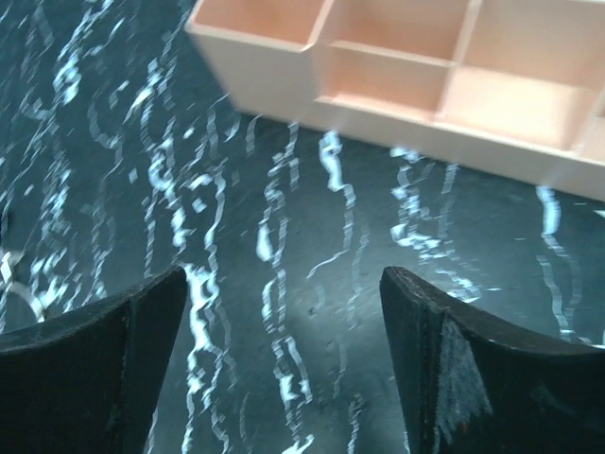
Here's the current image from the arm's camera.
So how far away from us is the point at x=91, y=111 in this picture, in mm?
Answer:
approximately 340 millimetres
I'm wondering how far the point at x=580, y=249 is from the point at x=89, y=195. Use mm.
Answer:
approximately 372 millimetres
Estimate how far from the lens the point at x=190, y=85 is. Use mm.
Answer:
approximately 328 millimetres
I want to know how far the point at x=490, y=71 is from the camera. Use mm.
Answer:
approximately 245 millimetres
